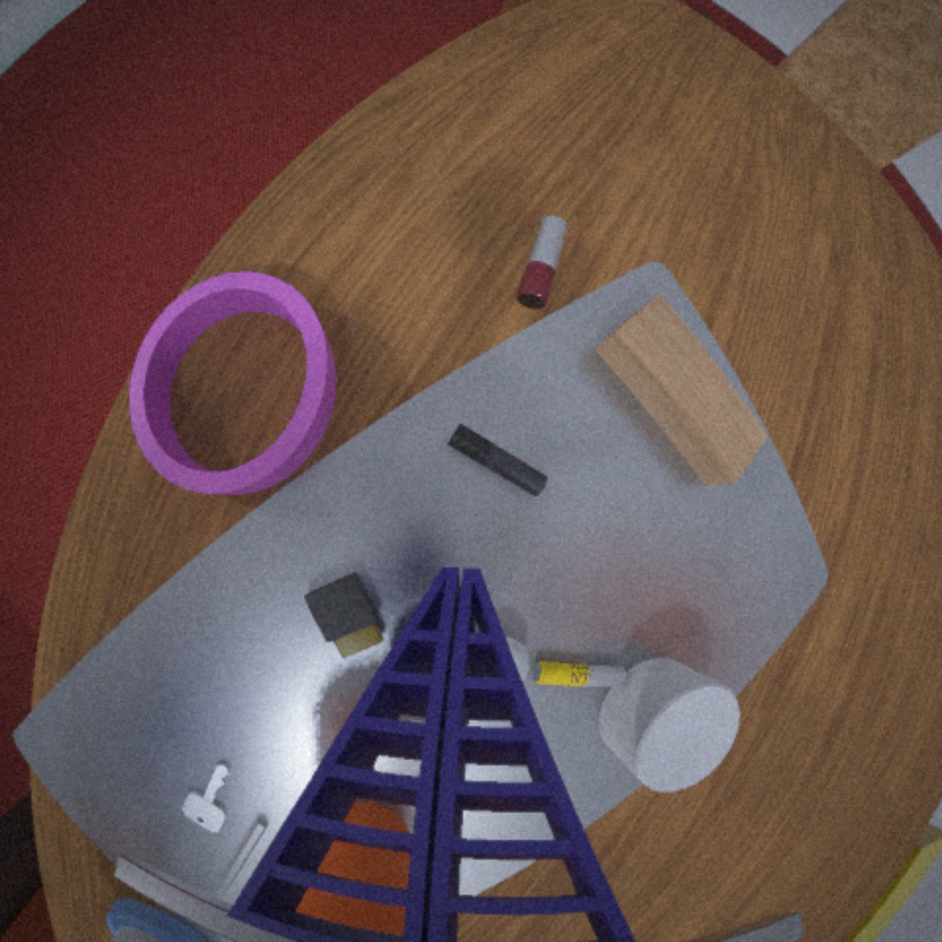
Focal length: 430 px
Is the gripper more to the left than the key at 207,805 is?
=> no
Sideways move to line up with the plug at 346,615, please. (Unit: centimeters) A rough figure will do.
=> 5 cm to the left
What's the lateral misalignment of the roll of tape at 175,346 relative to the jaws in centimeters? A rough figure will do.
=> 14 cm to the left
